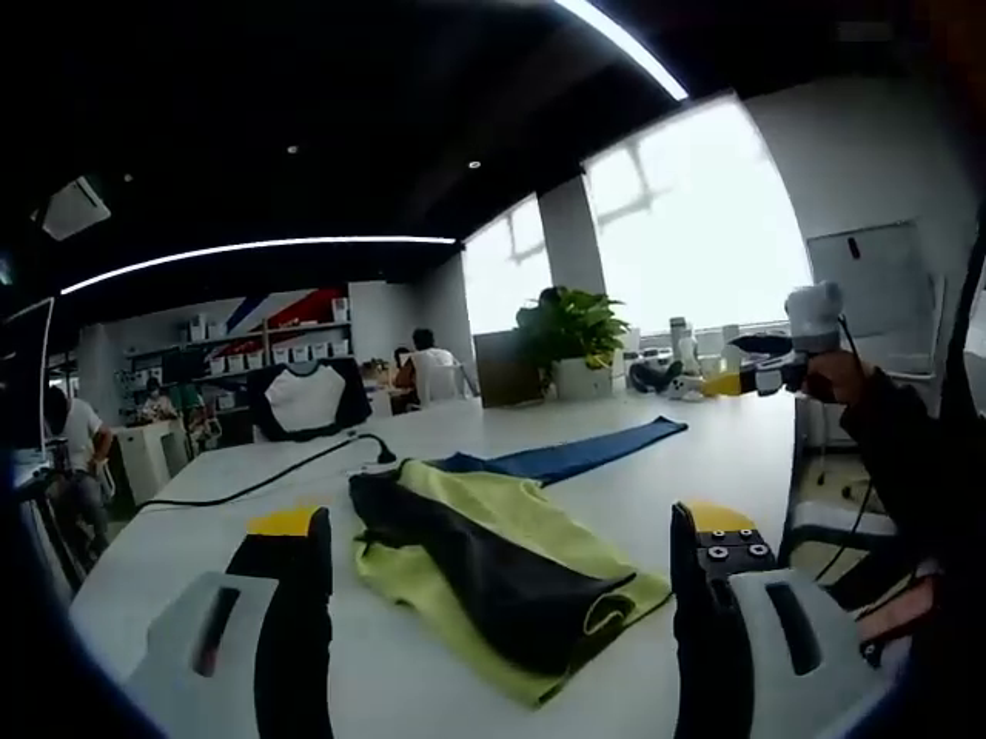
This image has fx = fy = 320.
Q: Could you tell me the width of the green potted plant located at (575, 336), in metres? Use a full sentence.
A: The breadth of the green potted plant located at (575, 336) is about 0.307 m.
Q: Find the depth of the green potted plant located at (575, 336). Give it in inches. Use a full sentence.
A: The distance from the camera to the green potted plant located at (575, 336) is 37.7 in.
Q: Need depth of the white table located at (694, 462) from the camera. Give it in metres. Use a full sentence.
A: The estimated depth of the white table located at (694, 462) from the camera is 0.354 m.
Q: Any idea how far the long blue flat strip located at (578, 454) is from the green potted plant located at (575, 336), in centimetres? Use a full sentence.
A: The 3D distance between the long blue flat strip located at (578, 454) and the green potted plant located at (575, 336) comes to 54.6 cm.
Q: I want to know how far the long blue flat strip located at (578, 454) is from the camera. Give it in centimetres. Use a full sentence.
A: From where the picture was taken, the long blue flat strip located at (578, 454) is about 46.9 cm away.
